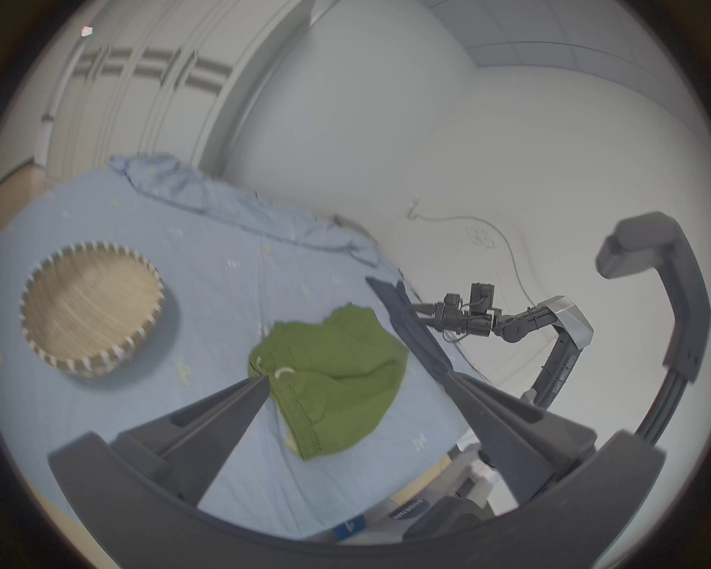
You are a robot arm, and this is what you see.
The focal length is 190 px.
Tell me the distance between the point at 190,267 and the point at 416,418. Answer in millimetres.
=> 701 mm
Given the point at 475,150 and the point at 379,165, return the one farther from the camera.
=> the point at 379,165
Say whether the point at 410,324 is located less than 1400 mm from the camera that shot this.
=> yes
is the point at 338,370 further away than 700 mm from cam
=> no
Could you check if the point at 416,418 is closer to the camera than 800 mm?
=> yes
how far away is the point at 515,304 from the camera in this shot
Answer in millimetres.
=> 782 mm
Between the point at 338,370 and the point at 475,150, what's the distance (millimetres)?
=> 1638 mm
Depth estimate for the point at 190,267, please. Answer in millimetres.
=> 392 mm
